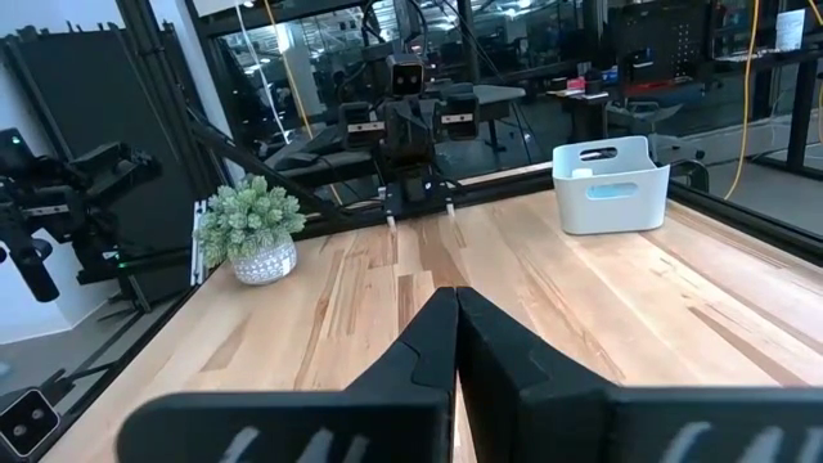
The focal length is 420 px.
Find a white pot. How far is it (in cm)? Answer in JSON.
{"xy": [261, 269], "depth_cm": 58.2}
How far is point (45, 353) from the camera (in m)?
2.35
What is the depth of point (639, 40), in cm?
209.5
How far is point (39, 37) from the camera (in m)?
1.93
